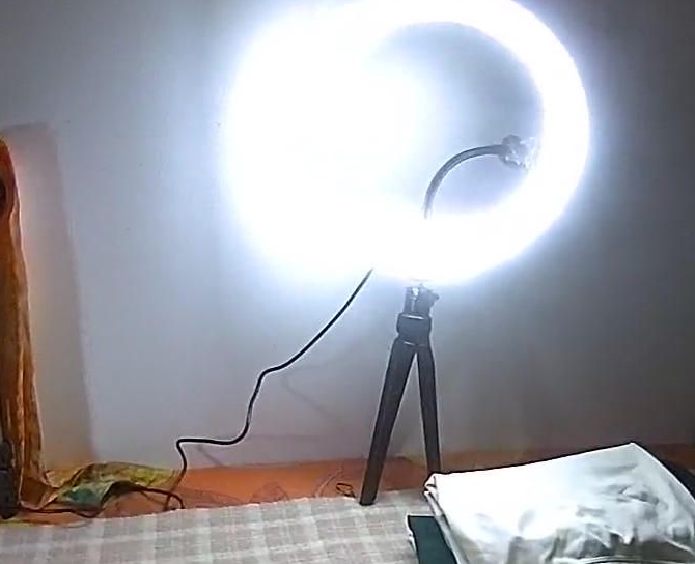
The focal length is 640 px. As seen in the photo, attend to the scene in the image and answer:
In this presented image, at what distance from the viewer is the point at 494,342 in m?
0.665

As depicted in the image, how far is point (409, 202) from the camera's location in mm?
561

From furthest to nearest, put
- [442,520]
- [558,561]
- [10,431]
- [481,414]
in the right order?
[481,414], [10,431], [442,520], [558,561]

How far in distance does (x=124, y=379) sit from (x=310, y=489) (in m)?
0.206

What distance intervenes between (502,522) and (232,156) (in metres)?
0.373

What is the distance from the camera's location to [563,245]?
657 mm

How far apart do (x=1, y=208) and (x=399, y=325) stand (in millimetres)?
378

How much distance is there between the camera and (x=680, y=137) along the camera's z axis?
0.658 metres

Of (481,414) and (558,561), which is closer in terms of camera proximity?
(558,561)

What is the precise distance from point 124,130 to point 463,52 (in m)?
0.296

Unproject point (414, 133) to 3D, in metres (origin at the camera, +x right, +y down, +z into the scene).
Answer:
(0.054, -0.134, 0.557)

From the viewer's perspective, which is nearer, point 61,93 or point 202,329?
point 61,93

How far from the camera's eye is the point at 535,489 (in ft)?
1.426

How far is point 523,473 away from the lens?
46.0cm

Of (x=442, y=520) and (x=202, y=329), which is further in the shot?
(x=202, y=329)

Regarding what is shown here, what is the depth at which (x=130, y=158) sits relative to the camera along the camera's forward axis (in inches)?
20.73

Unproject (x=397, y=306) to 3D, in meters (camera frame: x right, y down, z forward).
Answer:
(0.049, 0.024, 0.626)

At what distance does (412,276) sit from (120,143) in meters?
0.284

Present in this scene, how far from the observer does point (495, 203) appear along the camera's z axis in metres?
0.518

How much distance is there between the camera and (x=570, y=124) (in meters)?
0.521

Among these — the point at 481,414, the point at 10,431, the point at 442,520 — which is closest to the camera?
the point at 442,520

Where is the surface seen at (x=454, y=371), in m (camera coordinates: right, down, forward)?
(0.113, 0.094, 0.662)

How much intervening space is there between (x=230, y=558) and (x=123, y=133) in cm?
36.5
